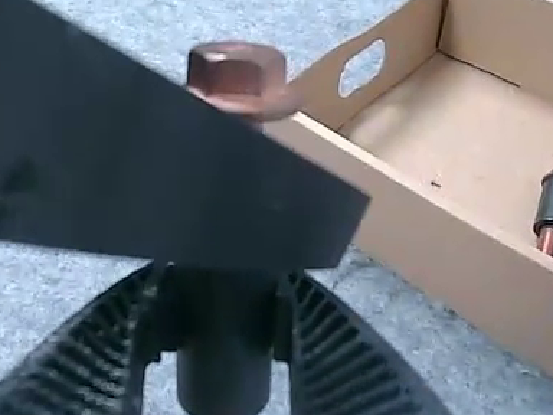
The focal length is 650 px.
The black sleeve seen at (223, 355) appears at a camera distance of 13 centimeters.
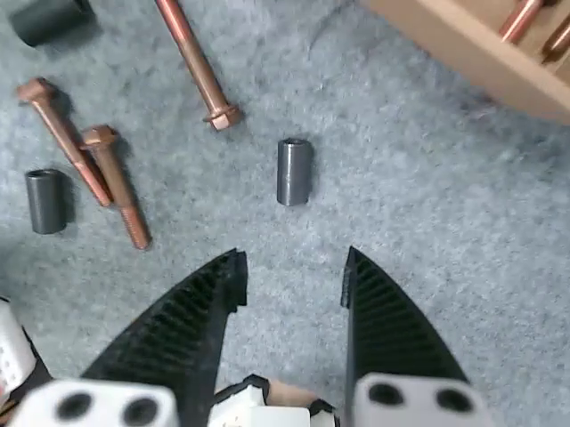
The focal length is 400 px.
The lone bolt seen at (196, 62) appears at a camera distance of 20 centimeters.
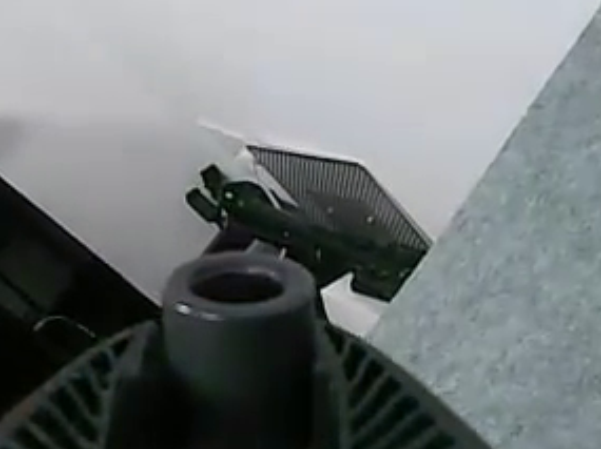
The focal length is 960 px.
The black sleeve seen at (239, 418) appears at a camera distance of 13 centimeters.
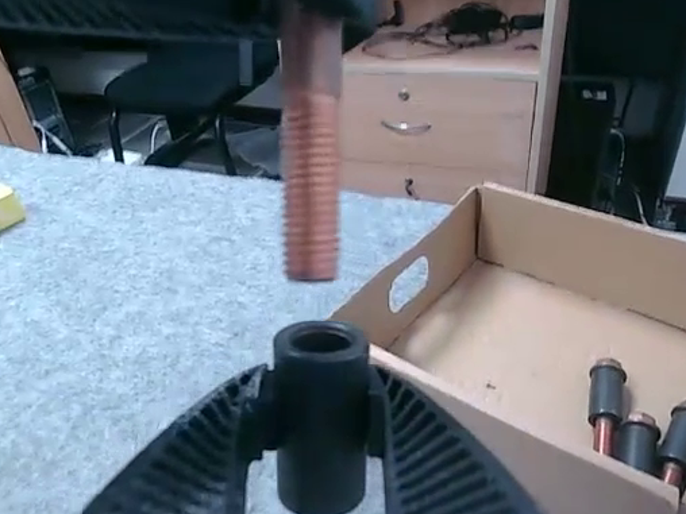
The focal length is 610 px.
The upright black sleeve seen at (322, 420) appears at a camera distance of 12 centimeters.
